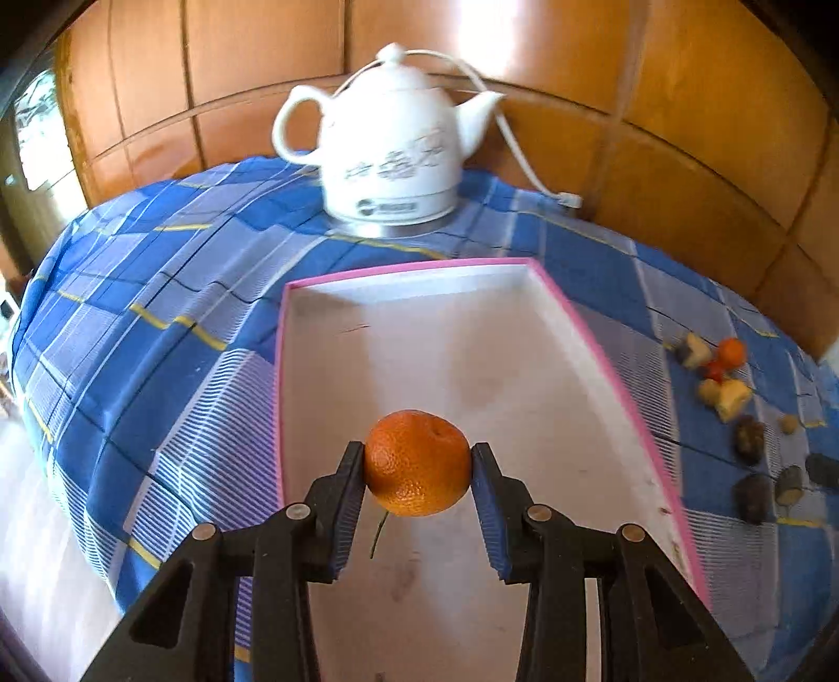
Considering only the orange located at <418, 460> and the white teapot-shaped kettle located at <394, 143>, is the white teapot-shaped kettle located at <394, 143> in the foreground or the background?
the background

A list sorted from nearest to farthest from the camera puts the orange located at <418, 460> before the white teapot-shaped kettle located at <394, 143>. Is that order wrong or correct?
correct

